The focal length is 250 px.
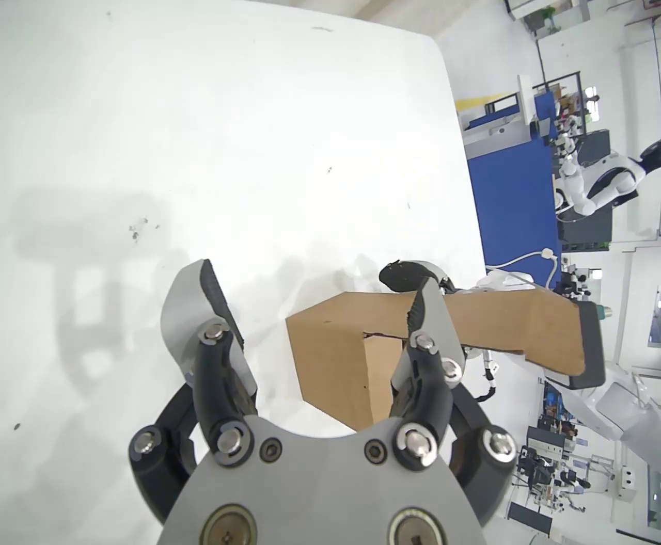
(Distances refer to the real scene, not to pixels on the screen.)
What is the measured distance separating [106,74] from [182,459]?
0.633 ft

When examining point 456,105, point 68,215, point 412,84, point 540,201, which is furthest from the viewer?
point 456,105

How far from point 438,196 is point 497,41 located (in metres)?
5.837

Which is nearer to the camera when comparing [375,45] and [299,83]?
[299,83]

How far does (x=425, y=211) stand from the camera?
388 millimetres

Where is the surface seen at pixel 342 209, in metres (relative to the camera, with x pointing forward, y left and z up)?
(0.259, -0.022, 0.073)

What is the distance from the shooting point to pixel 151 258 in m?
0.144

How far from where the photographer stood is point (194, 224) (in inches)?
6.33

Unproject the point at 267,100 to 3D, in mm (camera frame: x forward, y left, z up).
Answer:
(196, 44, 145)

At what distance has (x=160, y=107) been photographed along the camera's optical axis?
0.476ft

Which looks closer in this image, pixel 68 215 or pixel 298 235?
pixel 68 215

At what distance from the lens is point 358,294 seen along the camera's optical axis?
0.237 m

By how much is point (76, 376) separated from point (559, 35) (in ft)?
28.835

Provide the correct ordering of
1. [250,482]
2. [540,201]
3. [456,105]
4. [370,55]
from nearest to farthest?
[250,482] → [370,55] → [540,201] → [456,105]

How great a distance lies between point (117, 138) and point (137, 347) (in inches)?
4.70

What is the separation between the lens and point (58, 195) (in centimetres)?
11.5

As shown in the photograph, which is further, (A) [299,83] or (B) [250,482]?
(A) [299,83]

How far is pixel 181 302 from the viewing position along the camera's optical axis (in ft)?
0.274

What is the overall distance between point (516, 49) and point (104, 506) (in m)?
8.093

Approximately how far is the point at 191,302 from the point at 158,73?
0.519ft

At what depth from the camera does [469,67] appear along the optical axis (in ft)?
8.811

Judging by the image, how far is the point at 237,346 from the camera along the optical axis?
0.082 m

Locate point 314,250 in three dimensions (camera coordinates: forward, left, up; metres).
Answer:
(0.233, 0.006, 0.027)
